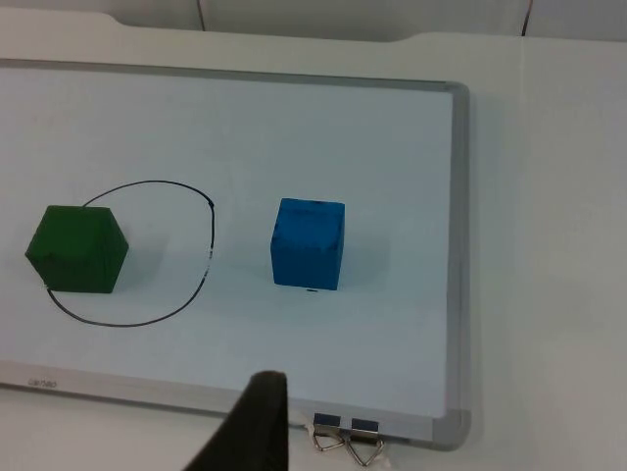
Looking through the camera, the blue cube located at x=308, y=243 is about 43.5 centimeters away.
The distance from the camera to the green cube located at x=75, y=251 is 44.2 centimeters.
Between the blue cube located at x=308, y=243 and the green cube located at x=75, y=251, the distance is 17.1 centimeters.
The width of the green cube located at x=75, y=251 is 7.4 centimeters.
